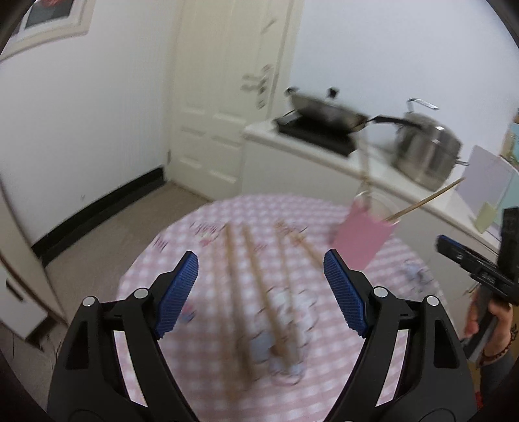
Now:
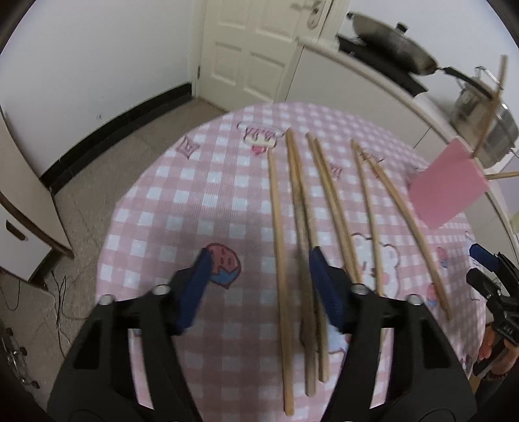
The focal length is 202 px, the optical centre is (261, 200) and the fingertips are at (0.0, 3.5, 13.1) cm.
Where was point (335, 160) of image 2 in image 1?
[261, 239]
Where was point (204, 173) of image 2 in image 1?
[170, 262]
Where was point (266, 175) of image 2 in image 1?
[210, 259]
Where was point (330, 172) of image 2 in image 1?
[254, 250]
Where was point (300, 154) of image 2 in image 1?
[233, 241]
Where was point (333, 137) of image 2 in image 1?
[262, 221]
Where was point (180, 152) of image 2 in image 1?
[155, 248]
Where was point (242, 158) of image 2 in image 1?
[194, 249]
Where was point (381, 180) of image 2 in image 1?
[301, 246]
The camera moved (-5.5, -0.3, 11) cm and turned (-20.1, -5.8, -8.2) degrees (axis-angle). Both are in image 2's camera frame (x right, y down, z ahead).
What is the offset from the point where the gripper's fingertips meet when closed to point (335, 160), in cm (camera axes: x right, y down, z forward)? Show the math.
Match in image 1: (261, 239)
Lens distortion: too large to triangulate
Estimated depth ≈ 22.0 cm
Right of the camera ≈ 8.6 cm
Down from the camera ≈ -4.6 cm
Offset = (right, down, depth) - fingertips = (8.6, -4.6, 22.0) - (0.0, 3.5, 13.1) = (8.6, -8.1, 8.9) cm
Would closing now pinch that exact spot? no
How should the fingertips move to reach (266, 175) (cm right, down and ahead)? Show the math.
Match in image 1: (210, 259)
Lens distortion: too large to triangulate
Estimated depth ≈ 18.5 cm
Right of the camera = (x - centre x) × depth / focal length = (266 - 261) × 18.5 / 202 = 0.5 cm
Down from the camera = (y - centre y) × depth / focal length = (175 - 200) × 18.5 / 202 = -2.3 cm
Offset = (right, down, depth) - fingertips = (0.5, -2.3, 18.5) - (0.0, 3.5, 13.1) = (0.5, -5.8, 5.4) cm
Would closing now pinch that exact spot? no
